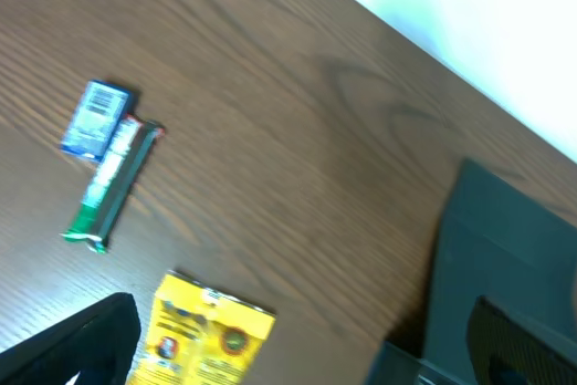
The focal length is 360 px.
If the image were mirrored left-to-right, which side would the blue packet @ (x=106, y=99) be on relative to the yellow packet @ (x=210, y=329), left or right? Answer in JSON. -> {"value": "right"}
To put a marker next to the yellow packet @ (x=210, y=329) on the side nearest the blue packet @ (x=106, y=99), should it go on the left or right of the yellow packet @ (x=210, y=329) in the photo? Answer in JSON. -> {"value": "left"}
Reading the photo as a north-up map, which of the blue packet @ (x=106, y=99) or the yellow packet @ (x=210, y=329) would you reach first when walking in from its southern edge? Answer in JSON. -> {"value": "the yellow packet"}
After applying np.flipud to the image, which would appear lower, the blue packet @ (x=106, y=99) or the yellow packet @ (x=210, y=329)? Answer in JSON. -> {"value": "the blue packet"}
